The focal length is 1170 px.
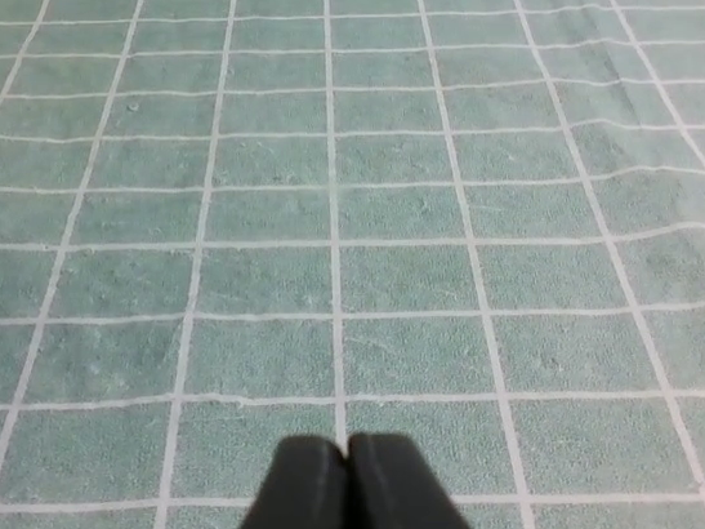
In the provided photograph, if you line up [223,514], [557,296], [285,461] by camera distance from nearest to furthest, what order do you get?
[285,461] → [223,514] → [557,296]

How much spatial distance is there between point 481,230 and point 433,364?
0.077 m

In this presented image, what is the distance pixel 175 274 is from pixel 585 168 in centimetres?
16.8

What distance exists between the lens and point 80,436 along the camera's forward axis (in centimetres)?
33.7

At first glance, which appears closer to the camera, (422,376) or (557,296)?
(422,376)

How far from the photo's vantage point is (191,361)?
14.33 inches

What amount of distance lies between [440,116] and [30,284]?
0.190 meters

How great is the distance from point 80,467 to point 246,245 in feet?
0.376

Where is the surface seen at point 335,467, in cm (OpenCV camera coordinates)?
(-0.2, 1.8, 10.7)

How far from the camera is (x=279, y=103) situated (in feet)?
1.649

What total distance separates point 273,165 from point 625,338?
15.9 cm

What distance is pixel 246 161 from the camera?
462 millimetres

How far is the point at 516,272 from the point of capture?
0.402 m

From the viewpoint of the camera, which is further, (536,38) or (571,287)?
(536,38)

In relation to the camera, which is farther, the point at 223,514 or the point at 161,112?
the point at 161,112

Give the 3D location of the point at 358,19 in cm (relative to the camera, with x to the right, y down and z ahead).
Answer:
(0.3, -12.2, 57.7)

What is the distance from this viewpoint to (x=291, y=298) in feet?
1.281

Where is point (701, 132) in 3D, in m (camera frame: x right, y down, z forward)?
(0.143, -0.054, 0.484)

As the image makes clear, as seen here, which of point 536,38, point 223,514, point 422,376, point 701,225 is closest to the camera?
point 223,514

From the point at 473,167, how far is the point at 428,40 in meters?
0.119

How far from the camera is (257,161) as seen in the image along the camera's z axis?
46.3 cm

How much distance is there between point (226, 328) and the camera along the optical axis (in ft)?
1.238

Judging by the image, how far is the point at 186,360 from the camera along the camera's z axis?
1.194 feet
